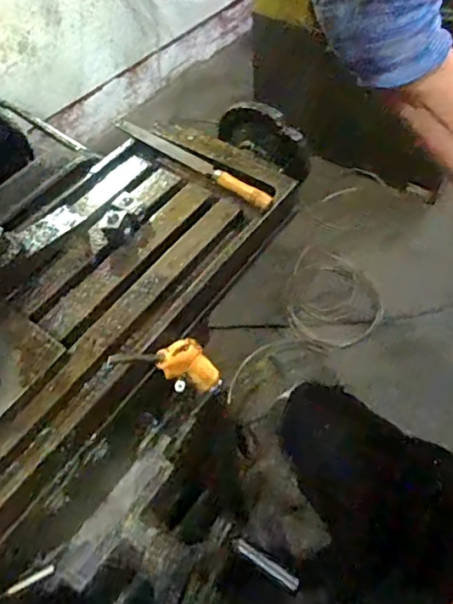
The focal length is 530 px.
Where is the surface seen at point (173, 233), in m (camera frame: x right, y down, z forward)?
(-0.062, -0.081, 0.606)

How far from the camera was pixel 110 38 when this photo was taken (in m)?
1.888

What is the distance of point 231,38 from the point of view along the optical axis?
93.72 inches

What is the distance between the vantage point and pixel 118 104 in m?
2.114

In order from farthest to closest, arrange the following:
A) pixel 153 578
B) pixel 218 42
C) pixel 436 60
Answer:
pixel 218 42
pixel 153 578
pixel 436 60

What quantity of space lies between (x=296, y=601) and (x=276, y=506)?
0.091m

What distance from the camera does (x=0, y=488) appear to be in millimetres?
465

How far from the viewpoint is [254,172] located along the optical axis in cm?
66.4

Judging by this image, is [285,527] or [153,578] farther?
[285,527]

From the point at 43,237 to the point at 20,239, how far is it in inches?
0.97

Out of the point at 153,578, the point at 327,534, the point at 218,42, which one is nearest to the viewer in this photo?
the point at 153,578

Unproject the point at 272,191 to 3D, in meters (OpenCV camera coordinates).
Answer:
(0.054, -0.134, 0.626)

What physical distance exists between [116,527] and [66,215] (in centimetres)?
33.9

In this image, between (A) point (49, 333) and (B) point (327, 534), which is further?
(B) point (327, 534)

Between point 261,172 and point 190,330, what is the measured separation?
22.0 cm

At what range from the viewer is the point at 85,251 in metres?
0.595

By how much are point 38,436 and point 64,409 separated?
0.031 meters

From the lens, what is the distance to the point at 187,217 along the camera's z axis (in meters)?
0.613

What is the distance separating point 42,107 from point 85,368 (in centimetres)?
159.8

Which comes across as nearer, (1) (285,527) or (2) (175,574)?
(2) (175,574)

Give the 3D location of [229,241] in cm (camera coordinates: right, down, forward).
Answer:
(0.3, -7.1, 60.7)

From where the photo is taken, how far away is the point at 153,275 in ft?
1.895

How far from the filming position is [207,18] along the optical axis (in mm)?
2171
